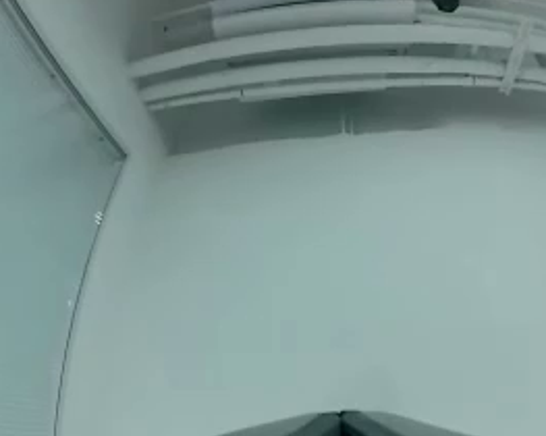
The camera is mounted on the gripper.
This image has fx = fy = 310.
[request] I want the one farther from the camera, the spot at (324,19) or the spot at (175,347).
[reply] the spot at (324,19)
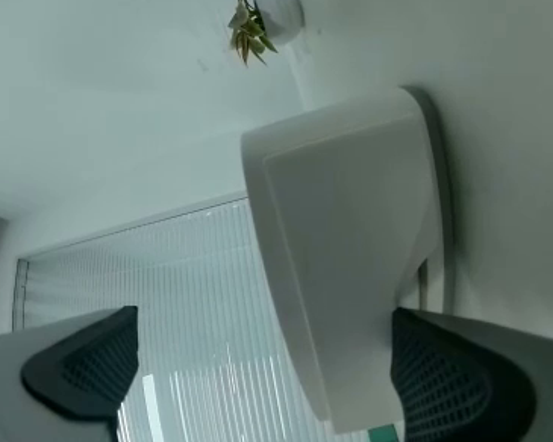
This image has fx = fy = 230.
[request] I want the one farther from the camera, the spot at (74,55) or the spot at (93,217).
[reply] the spot at (93,217)
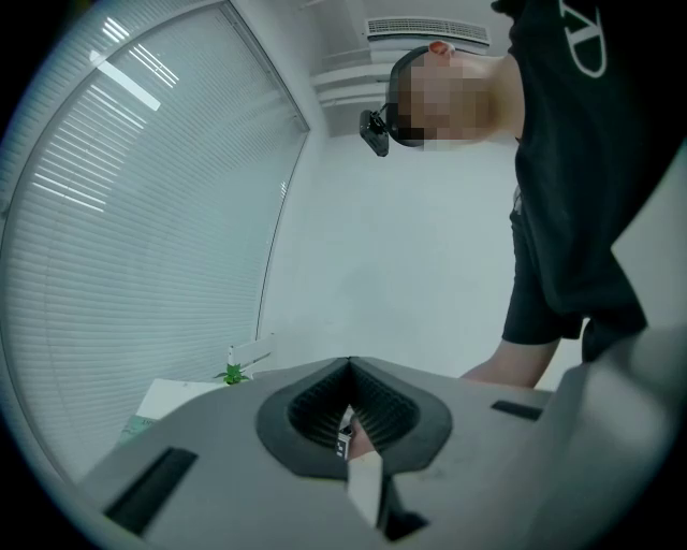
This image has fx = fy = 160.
[request] I want the one farther from the camera, the spot at (247,345) or the spot at (297,142).
[reply] the spot at (297,142)
